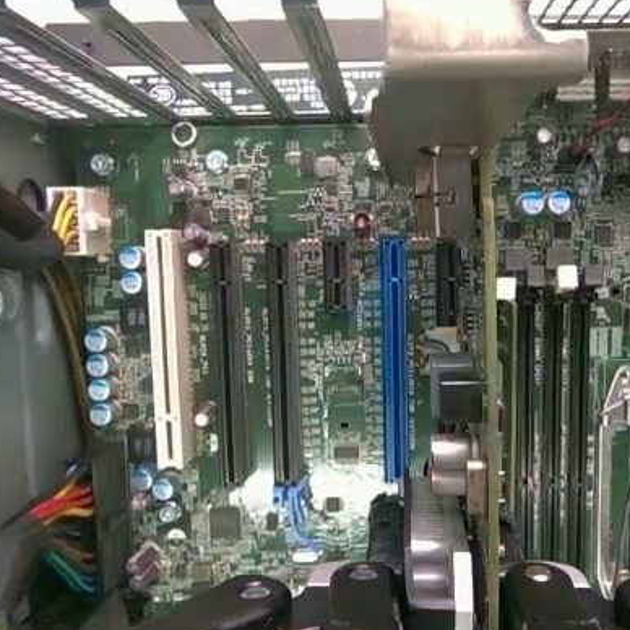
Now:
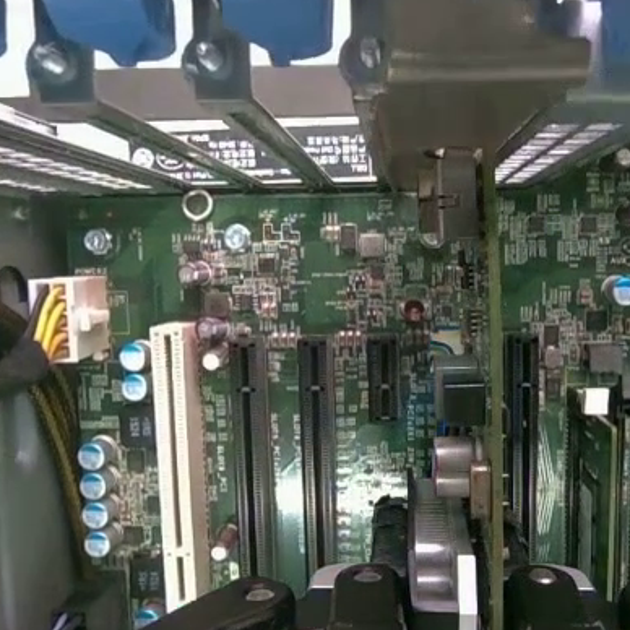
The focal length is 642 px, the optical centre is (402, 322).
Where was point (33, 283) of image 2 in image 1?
[50, 190]
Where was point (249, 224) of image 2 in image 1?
[226, 150]
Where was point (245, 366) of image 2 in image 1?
[223, 263]
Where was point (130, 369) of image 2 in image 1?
[128, 267]
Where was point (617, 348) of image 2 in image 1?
[529, 252]
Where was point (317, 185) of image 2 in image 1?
[282, 118]
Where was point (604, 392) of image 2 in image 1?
[512, 280]
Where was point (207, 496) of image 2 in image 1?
[191, 377]
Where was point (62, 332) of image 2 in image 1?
[74, 229]
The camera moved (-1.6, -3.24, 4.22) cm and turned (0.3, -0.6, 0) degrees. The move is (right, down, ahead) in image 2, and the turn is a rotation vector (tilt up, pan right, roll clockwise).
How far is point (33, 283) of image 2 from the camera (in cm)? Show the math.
In image 1: (50, 190)
Lens distortion: small
With the camera's turn undone = (50, 190) rotated by (-0.3, 0.6, 0) degrees = (59, 194)
Parallax in y = 194 - 283 = -89 px
Pixels from centre = 194 - 322 = -128 px
Depth = (focal length * move down - pixels from centre * move ahead) / parallax = (642 * (-3.24) - (-128) * 4.22) / (-89) = (-2080.08 - (-540.16)) / (-89) = -1539.92 / (-89) = 17.3 cm
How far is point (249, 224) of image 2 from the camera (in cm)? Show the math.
In image 1: (226, 150)
Lens distortion: small
With the camera's turn undone = (226, 150) rotated by (-0.3, 0.6, 0) degrees = (233, 154)
Parallax in y = 154 - 224 = -70 px
Pixels from centre = 154 - 322 = -168 px
Depth = (focal length * move down - pixels from centre * move ahead) / parallax = (642 * (-3.24) - (-168) * 4.22) / (-70) = (-2080.08 - (-708.96)) / (-70) = -1371.12 / (-70) = 19.6 cm
